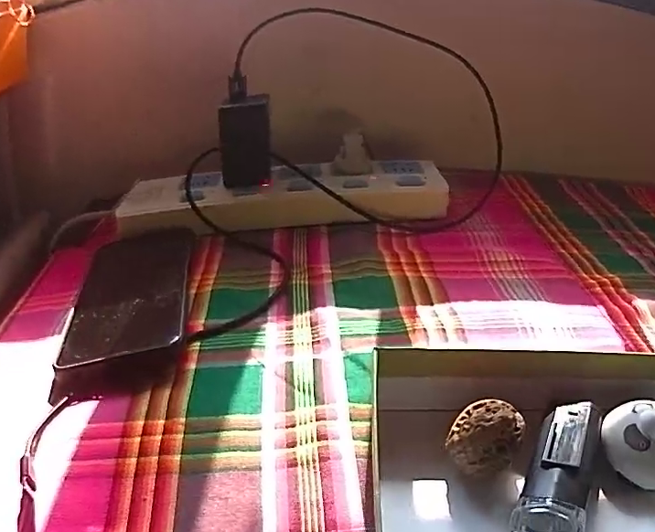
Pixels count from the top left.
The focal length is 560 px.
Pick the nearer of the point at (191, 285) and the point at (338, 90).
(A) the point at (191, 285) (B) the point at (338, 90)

A

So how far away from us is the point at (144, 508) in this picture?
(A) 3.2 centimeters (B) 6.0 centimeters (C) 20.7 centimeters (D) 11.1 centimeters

C

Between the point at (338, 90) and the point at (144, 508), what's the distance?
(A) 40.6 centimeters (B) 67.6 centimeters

A

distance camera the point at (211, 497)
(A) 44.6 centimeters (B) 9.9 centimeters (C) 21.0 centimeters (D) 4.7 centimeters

C

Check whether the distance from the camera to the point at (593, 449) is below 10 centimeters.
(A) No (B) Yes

A

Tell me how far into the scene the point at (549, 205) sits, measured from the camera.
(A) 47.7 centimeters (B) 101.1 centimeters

A

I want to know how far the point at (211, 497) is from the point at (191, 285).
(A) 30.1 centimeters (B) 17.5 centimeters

B

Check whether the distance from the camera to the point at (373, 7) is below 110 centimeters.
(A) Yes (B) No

A

